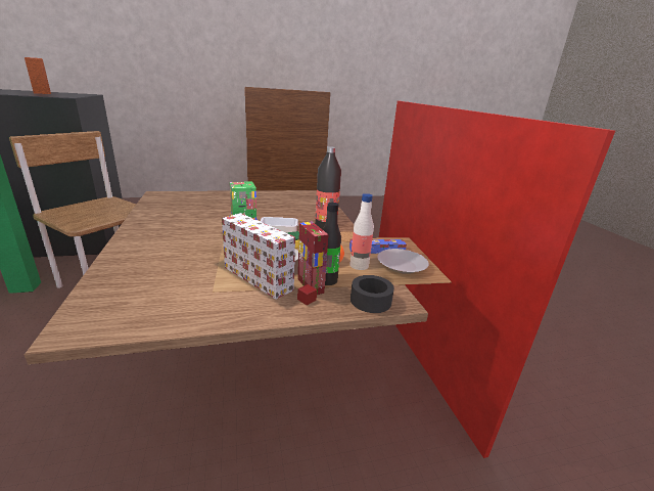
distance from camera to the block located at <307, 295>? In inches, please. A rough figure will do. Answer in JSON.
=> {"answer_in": 35}
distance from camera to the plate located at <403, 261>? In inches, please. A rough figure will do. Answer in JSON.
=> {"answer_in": 45}
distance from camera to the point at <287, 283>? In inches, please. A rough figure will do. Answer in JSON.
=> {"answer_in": 36}
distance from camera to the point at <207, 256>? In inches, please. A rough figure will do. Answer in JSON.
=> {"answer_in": 44}
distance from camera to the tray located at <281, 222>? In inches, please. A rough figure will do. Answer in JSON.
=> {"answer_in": 54}
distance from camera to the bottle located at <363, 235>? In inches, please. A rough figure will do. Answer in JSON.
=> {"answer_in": 41}
